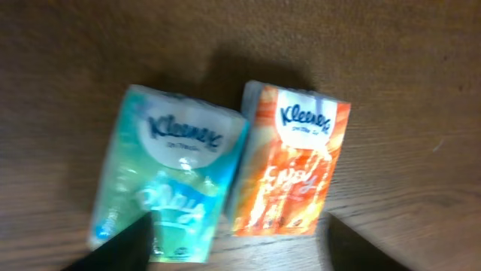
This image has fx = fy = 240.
Is the target, the orange pack near x=297, y=117, left or right of where the fingers are?
(1) left (2) right
Answer: 2
Is the target, the teal pack near x=177, y=139, left or right of where the fingers are?
(1) right (2) left
Answer: 2
image from the wrist: is it up or down to get on the orange pack near x=297, y=117
(1) up (2) down
Answer: 1
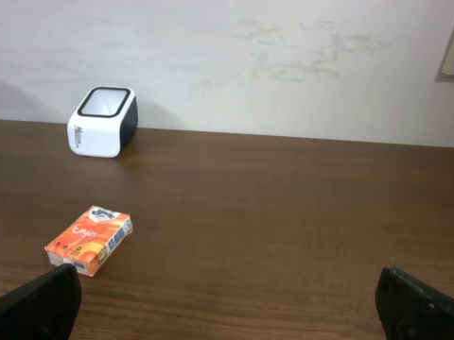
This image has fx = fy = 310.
Is the target, the orange pack near x=81, y=248, left or right of where the fingers are?
(1) left (2) right
Answer: 1
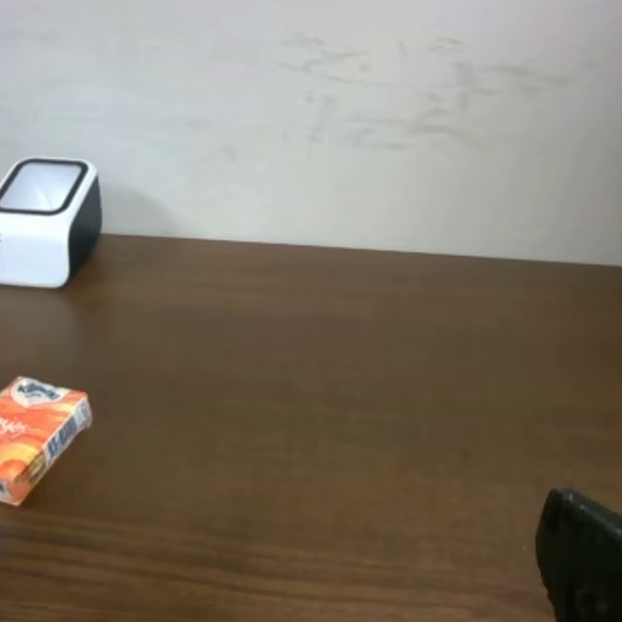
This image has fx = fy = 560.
Is the target, the orange pack near x=2, y=450, left or right of where the fingers are?
(1) right (2) left
Answer: 2
